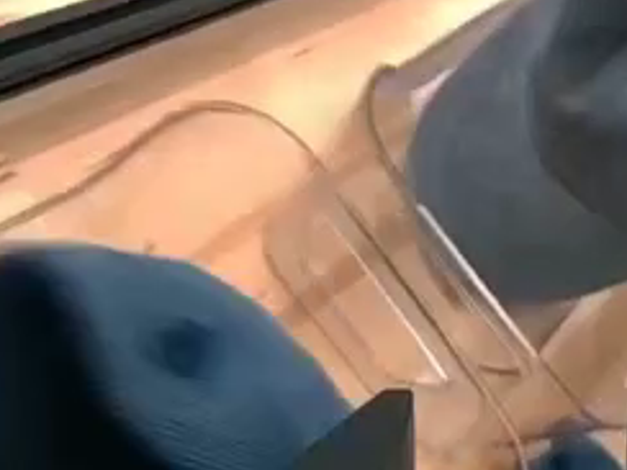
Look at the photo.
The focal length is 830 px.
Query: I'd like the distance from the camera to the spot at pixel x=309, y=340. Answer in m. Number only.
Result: 0.371
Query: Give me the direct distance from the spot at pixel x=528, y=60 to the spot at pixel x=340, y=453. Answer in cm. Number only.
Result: 33.2
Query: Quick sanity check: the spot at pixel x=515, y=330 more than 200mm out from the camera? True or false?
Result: true
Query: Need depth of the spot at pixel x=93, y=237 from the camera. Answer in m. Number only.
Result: 0.344
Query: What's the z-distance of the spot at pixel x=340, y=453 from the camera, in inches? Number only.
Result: 3.3
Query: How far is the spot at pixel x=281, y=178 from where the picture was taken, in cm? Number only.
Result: 40.1
